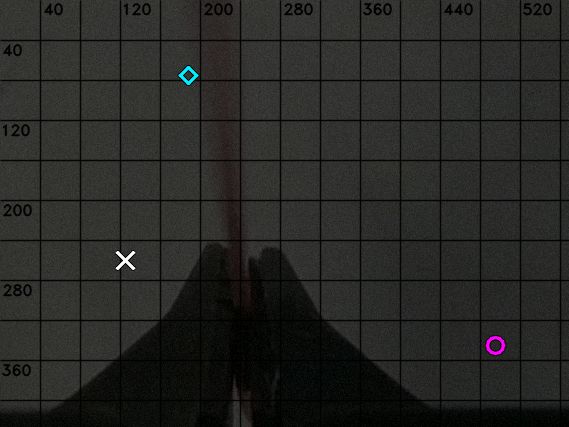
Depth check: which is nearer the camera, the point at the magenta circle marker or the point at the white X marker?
the point at the magenta circle marker
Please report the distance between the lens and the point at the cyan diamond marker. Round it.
32 cm
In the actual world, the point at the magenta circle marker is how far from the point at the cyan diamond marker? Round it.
15 cm
